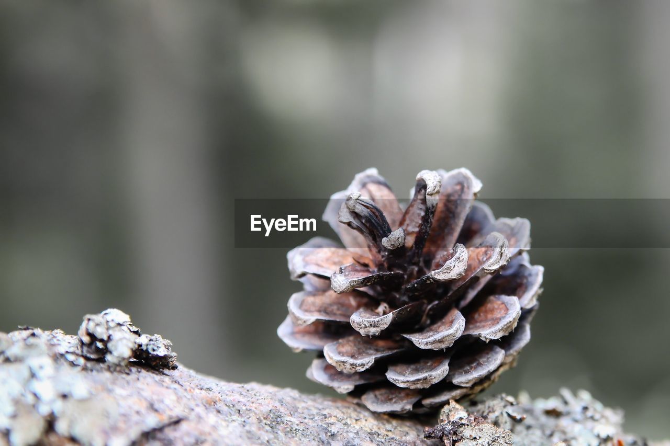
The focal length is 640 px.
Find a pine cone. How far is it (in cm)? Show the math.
Location: (412, 293)
Edge pixels: (293, 347), (528, 239)
Apparent size = √((528 − 293)² + (347 − 239)²) = 259 px
Real size ≈ 4.1 cm
Depth = focal length × real size ÷ apparent size = 640 × 4.1 ÷ 259 = 10.1 cm
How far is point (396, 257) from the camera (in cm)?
10.1
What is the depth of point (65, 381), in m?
0.078
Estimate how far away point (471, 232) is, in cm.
11.0
